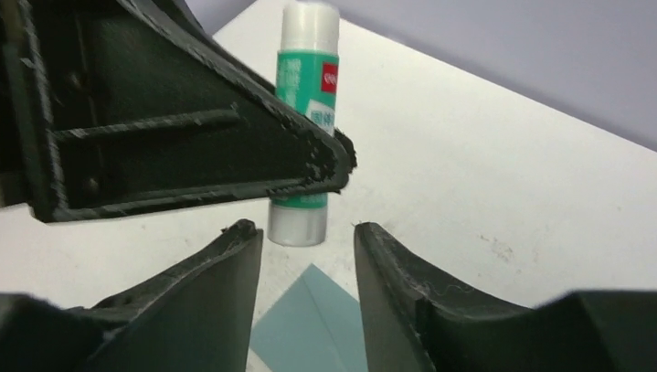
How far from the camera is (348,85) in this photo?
0.590m

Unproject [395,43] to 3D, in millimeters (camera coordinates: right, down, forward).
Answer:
(104, -223, 620)

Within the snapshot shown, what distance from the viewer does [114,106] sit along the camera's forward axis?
11.1 centimetres

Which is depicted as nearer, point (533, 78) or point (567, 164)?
point (567, 164)

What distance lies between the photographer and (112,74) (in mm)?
110

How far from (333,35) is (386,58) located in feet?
1.706

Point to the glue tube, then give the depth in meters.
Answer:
(305, 83), 0.115 meters

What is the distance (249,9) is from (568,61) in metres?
0.538

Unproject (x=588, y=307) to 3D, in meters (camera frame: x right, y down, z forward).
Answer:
(0.022, 0.010, 0.034)

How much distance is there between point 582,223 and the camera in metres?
0.428

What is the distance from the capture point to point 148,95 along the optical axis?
11.0 centimetres

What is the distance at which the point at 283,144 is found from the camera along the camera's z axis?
111 mm

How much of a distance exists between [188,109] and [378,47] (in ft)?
1.836

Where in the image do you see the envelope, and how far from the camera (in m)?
(319,330), 0.415 m

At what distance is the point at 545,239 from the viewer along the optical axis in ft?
1.395

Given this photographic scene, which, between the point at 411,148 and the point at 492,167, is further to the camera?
the point at 411,148

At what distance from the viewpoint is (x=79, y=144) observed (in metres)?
0.107

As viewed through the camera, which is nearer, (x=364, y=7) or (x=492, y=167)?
(x=492, y=167)
